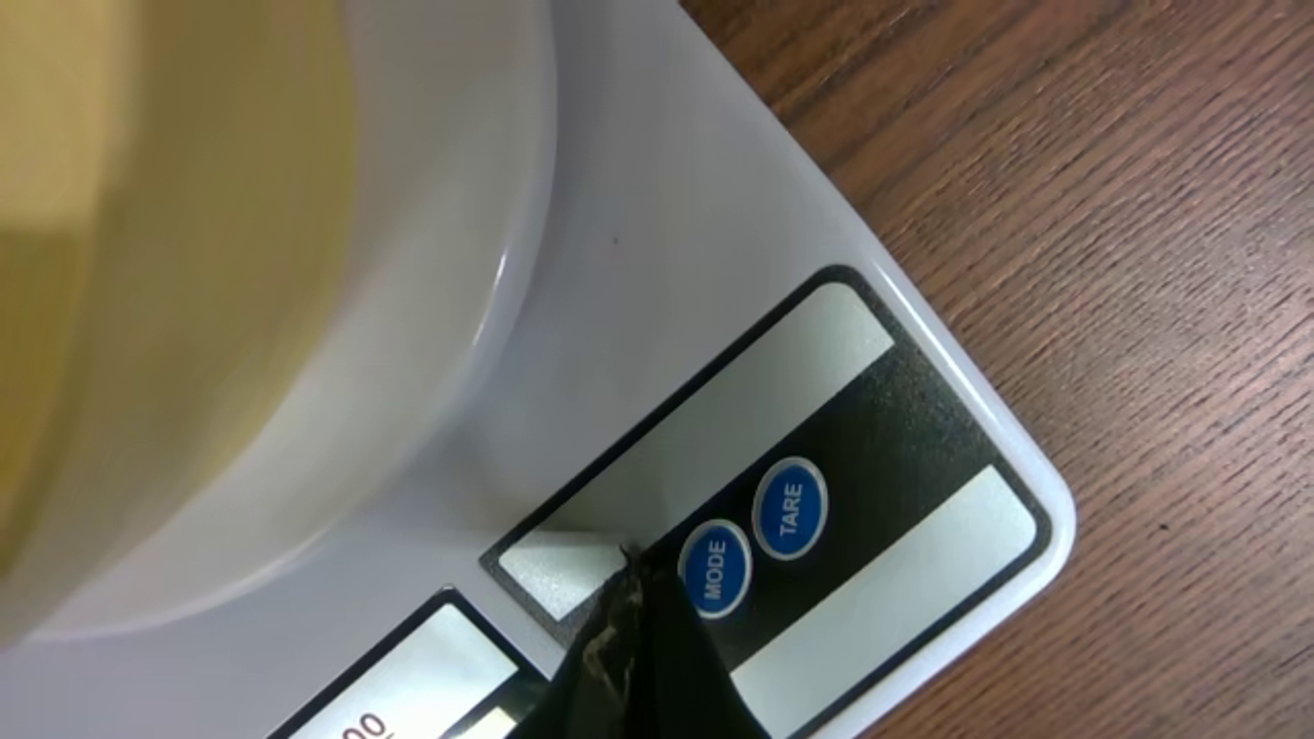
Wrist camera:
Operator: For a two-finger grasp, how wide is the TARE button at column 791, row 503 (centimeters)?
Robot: 1.1cm
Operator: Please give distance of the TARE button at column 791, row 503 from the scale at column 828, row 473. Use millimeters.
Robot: 7mm
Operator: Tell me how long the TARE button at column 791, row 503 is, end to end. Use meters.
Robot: 0.015m
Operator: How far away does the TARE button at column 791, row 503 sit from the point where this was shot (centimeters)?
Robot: 9.8cm
